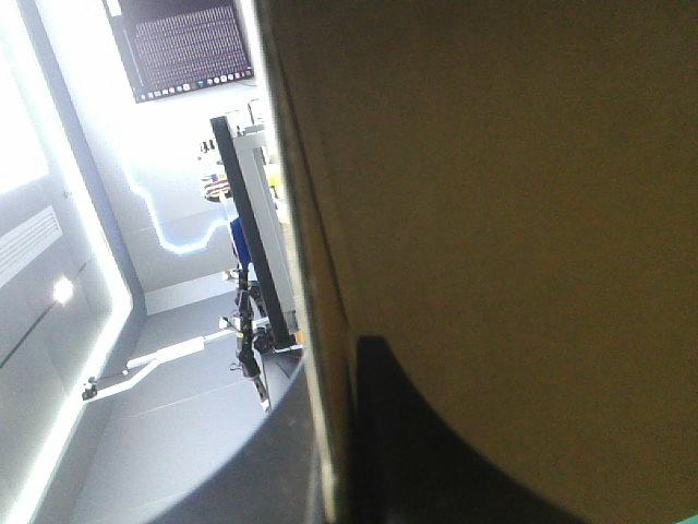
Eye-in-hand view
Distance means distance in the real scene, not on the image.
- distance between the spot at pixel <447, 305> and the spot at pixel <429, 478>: 3.0 in.
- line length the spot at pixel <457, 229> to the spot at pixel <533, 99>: 1.5 in.
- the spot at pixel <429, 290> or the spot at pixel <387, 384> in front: The spot at pixel <387, 384>.
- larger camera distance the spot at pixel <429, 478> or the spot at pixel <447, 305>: The spot at pixel <447, 305>.
